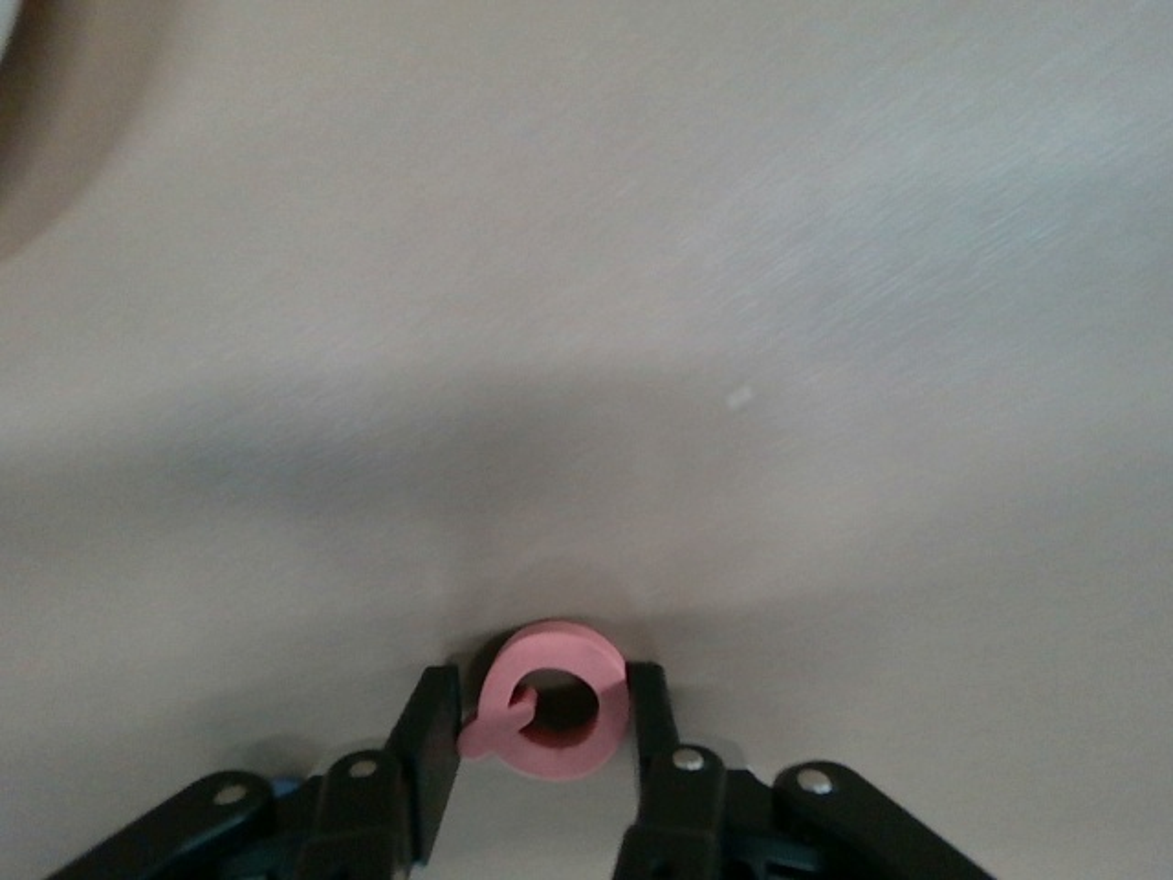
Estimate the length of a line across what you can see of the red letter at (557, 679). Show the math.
Physical size ≈ 3.2 cm
Edge pixels: (531, 774), (573, 622)
Apparent size = sqrt((573 - 531)^2 + (774 - 622)^2) = 158 px
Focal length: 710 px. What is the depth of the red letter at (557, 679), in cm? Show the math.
Distance = focal length * physical size / apparent size = 710 * 3.2 / 158 = 14.4 cm
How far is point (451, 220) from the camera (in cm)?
14.6
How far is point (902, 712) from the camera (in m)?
0.151
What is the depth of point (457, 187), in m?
0.145
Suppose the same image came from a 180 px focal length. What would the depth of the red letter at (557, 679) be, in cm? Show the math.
Distance = focal length * physical size / apparent size = 180 * 3.2 / 158 = 3.6 cm
